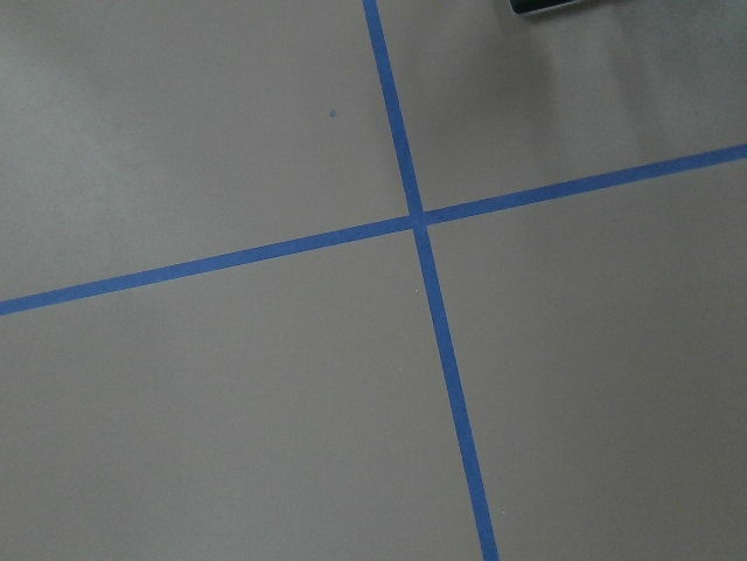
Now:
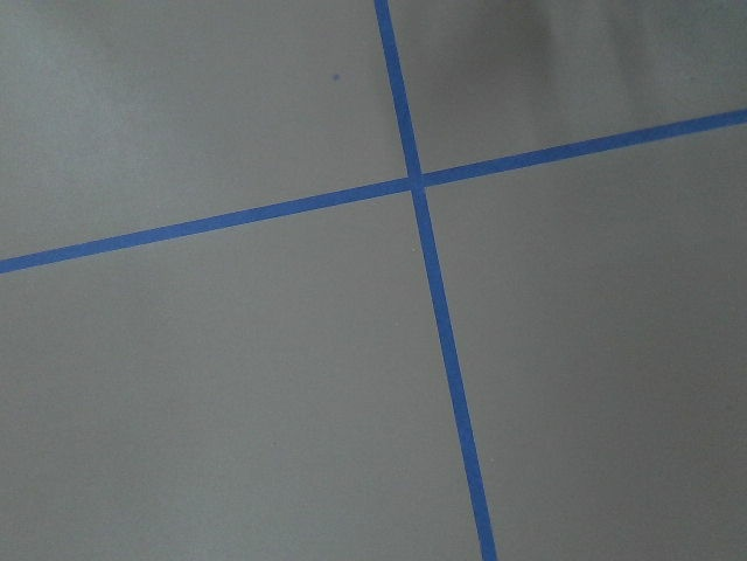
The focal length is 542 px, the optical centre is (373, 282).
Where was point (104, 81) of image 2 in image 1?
[91, 118]
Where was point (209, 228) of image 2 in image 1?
[202, 270]
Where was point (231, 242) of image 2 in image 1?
[225, 285]
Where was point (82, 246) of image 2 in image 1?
[66, 290]
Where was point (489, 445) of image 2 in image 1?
[502, 497]
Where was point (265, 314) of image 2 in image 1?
[262, 361]
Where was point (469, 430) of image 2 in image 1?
[480, 481]
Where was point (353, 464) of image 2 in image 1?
[357, 520]
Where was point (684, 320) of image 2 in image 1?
[699, 360]
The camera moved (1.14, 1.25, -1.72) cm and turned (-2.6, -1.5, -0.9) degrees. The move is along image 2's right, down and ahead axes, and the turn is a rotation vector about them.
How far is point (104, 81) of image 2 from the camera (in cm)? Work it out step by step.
Same point in image 1: (91, 118)
Lens distortion: small
With the camera's turn undone = (91, 118) rotated by (2.6, 1.5, 0.9) degrees = (108, 89)
Shift in y = 89 - 81 = 8 px, too small to triangulate
Estimated depth ≈ 42.4 cm
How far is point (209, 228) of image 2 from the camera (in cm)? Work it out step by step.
Same point in image 1: (202, 270)
Lens distortion: small
With the camera's turn undone = (202, 270) rotated by (2.6, 1.5, 0.9) degrees = (218, 243)
Shift in y = 243 - 228 = 15 px
Pixels from centre = 243 - 282 = -39 px
Depth = (focal length * move down - pixels from centre * move ahead) / shift = (542 * 1.25 - (-39) * (-1.72)) / 15 = (677.5 - 67.08) / 15 = 610.42 / 15 = 40.7 cm
